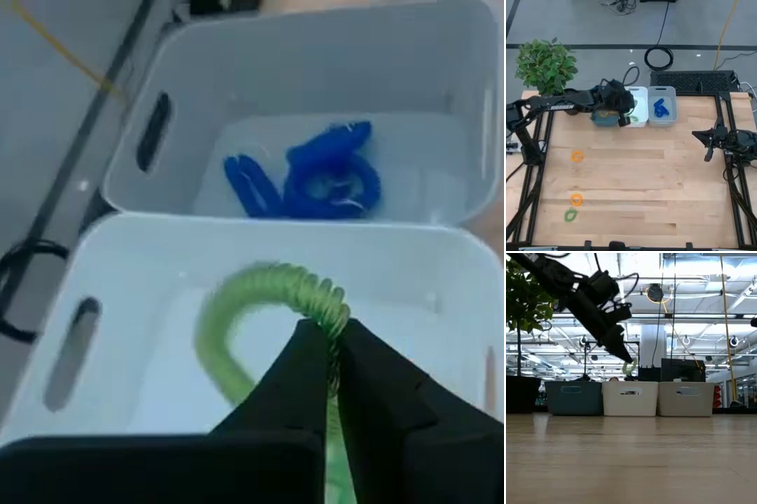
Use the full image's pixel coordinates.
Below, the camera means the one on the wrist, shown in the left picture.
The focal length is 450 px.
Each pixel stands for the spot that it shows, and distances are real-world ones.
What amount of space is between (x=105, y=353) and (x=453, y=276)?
17.6 centimetres

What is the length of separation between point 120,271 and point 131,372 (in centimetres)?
5.8

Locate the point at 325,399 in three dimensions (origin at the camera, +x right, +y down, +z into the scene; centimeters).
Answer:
(1.1, 2.2, 6.8)

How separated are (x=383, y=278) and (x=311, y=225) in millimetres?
56

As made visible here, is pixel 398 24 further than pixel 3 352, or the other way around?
pixel 3 352

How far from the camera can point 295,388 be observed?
7.0cm

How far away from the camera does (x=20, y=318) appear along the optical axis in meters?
1.348

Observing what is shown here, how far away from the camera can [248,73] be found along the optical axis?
306 millimetres

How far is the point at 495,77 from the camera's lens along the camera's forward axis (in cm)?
19.8

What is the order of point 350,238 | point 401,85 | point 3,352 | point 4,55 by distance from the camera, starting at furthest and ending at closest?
point 4,55 → point 3,352 → point 401,85 → point 350,238

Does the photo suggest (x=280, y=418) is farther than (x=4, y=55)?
No

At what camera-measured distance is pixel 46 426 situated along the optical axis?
21.0 cm

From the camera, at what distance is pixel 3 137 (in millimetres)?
1925

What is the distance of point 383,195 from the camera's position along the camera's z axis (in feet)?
0.875

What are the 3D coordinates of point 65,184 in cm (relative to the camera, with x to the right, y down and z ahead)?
(-67.5, -24.6, 169.5)

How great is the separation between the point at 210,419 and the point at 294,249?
4.03 inches

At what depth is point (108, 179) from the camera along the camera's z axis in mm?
243

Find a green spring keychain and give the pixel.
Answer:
[269,283]
